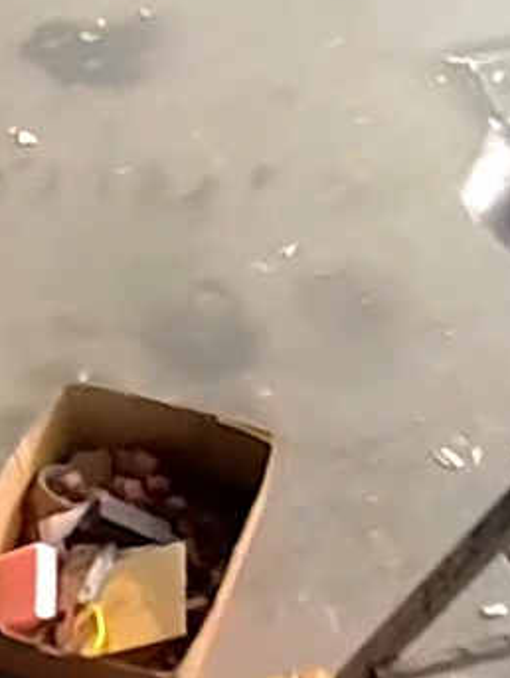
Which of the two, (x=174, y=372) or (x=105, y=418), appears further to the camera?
(x=174, y=372)

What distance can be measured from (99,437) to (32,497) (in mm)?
150

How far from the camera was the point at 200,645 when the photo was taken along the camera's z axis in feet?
4.767

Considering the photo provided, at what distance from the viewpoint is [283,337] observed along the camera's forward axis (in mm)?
2033

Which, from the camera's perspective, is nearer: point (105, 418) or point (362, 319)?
point (105, 418)

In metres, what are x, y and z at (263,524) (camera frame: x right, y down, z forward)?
(0.013, 0.268, 1.600)

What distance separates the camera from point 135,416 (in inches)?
66.03

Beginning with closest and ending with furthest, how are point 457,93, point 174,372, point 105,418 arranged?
point 105,418 → point 174,372 → point 457,93

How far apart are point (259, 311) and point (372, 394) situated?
26.1cm

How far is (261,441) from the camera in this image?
1.646 metres

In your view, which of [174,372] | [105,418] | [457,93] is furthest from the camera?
[457,93]

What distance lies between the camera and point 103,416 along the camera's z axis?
1.680m

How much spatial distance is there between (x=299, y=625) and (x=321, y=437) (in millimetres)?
393

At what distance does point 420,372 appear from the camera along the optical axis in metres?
2.006

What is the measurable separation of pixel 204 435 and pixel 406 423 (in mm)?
415

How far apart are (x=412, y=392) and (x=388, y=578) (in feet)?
1.189

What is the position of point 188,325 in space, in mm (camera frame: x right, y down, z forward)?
(-119, -23, 1991)

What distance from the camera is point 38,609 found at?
4.868ft

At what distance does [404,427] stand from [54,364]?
0.619 m

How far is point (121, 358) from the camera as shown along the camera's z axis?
1.935 m

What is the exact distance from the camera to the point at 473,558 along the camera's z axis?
1283mm

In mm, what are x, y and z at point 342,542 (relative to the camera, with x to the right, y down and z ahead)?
(135, 313, 1711)
